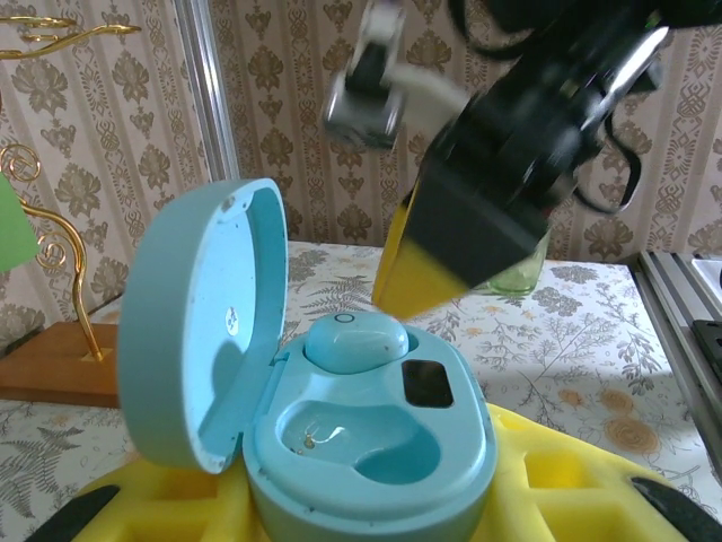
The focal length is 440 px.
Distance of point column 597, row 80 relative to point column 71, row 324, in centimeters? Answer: Estimated: 60.8 cm.
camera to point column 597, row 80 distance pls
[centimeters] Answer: Close to 20.2 cm.
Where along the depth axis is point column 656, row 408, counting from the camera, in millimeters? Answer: It's 383 mm away.
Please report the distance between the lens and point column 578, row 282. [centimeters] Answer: 59.5 cm, roughly.
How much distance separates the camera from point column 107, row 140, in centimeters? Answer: The depth is 62.9 cm.
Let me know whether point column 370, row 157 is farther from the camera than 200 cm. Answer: No.
